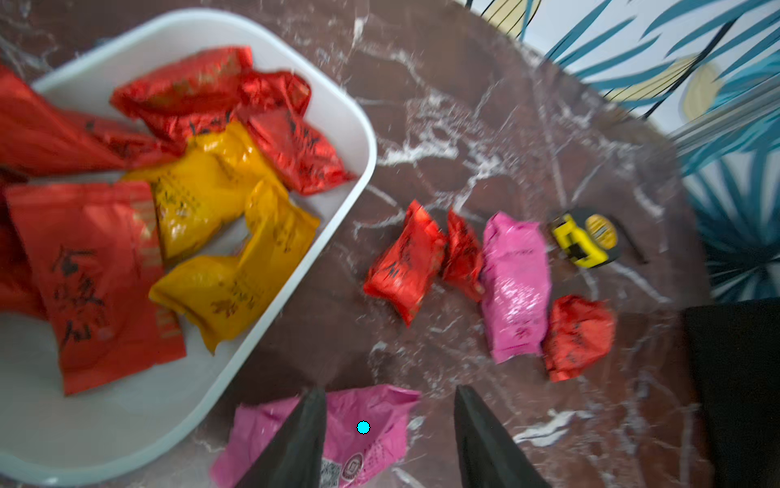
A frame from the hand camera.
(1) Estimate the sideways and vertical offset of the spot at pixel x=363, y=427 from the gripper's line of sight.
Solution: Jog 0.6 inches to the left and 3.2 inches down.
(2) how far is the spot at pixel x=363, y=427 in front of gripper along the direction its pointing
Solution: Something like 1.5 inches.
